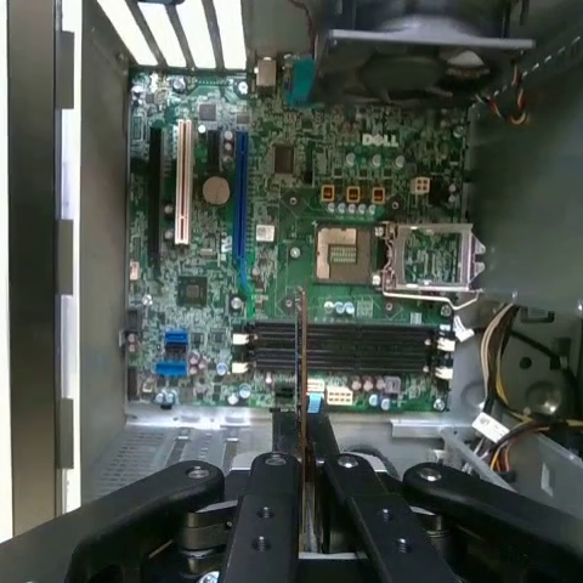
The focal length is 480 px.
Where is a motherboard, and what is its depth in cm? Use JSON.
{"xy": [264, 199], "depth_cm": 35.2}
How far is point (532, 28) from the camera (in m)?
0.212
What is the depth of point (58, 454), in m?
0.209
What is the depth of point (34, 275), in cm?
20.0
